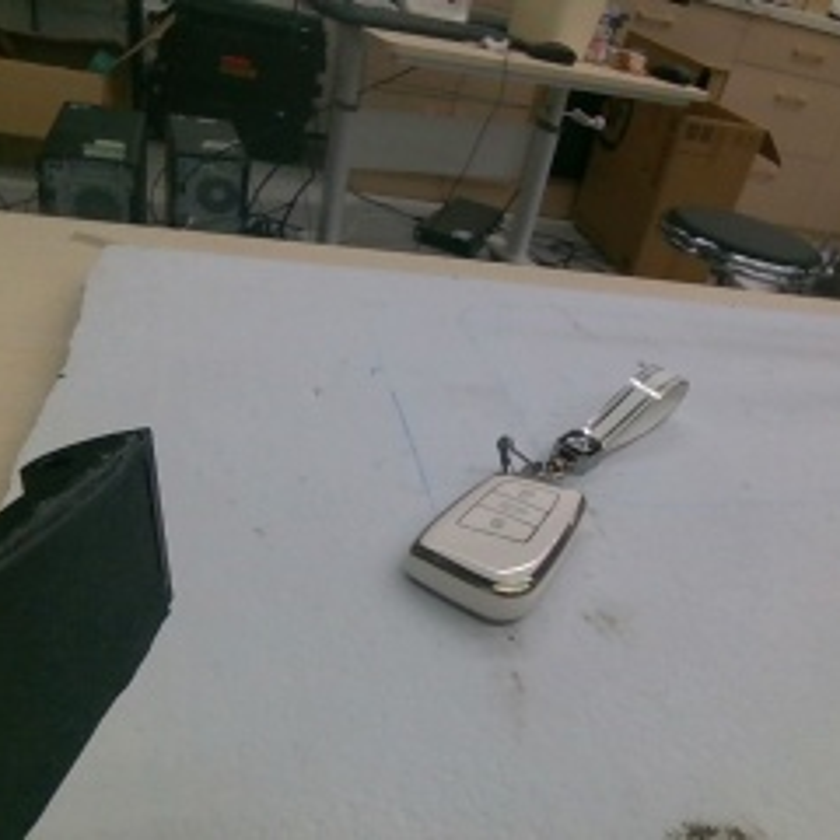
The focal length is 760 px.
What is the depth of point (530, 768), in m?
0.191
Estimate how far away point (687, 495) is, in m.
0.310
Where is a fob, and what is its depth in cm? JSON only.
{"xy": [484, 551], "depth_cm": 23.1}
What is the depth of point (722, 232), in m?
1.403
